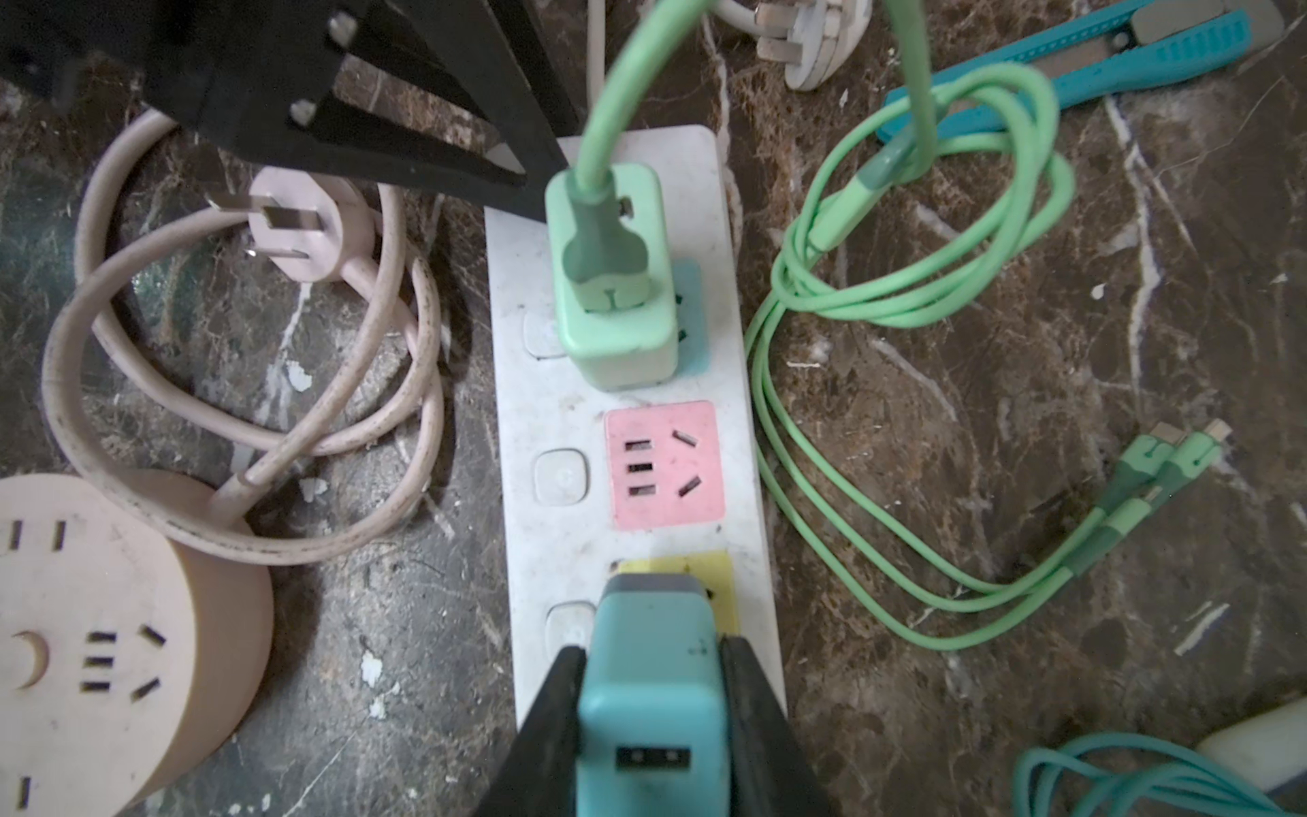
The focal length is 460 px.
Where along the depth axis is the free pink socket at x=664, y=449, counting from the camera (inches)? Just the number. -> 5.4
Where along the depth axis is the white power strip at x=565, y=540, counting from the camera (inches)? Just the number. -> 5.3
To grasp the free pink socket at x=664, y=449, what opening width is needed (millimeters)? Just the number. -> 33
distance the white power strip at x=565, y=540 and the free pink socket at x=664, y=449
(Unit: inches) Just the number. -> 1.5
